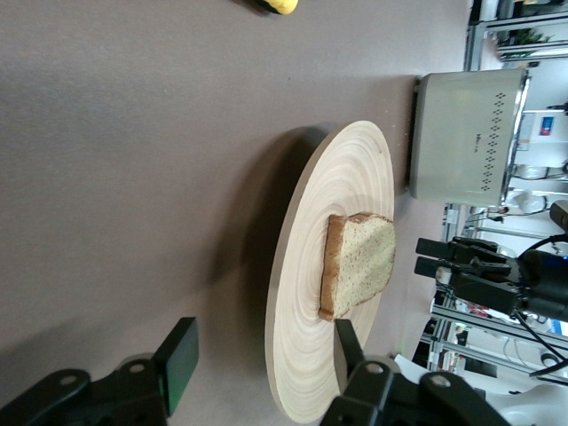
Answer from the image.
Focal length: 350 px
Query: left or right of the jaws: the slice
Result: right
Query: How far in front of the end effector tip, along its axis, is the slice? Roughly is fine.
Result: 23 centimeters
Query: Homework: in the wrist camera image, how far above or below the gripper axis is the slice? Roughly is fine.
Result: up 1 centimeter
